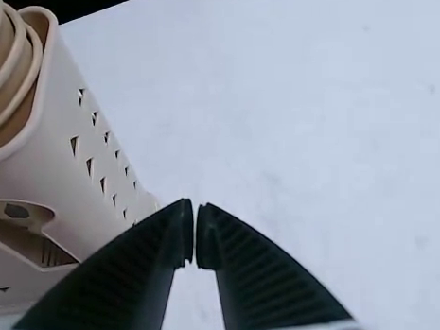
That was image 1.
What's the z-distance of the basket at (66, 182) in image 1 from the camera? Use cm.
16.8
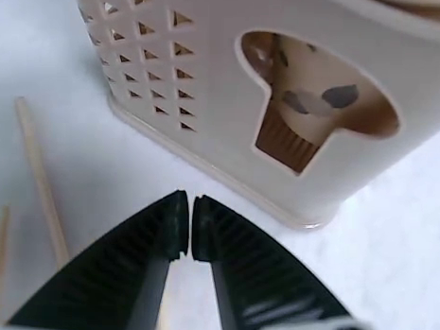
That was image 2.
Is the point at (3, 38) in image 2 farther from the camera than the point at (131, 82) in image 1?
no
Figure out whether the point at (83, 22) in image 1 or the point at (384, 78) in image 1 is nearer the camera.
point at (384, 78) in image 1
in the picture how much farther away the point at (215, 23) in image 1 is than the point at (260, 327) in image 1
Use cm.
29.7
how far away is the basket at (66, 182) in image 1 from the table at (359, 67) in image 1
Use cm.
24.6
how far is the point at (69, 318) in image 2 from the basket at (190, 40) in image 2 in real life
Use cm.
9.0
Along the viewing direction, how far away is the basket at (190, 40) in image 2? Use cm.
13.7
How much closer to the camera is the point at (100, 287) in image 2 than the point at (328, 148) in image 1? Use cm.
20.4
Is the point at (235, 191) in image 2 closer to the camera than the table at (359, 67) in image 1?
yes
